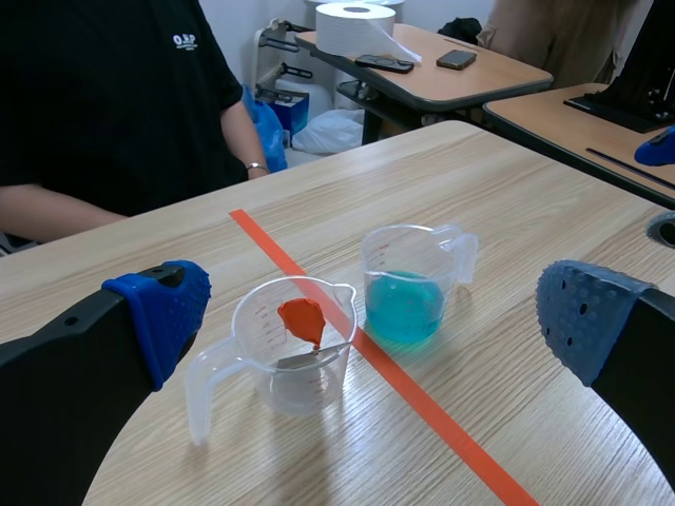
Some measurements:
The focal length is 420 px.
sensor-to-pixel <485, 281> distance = 48.2 cm
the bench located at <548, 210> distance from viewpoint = 60.8 cm
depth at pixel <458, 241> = 40.8 cm
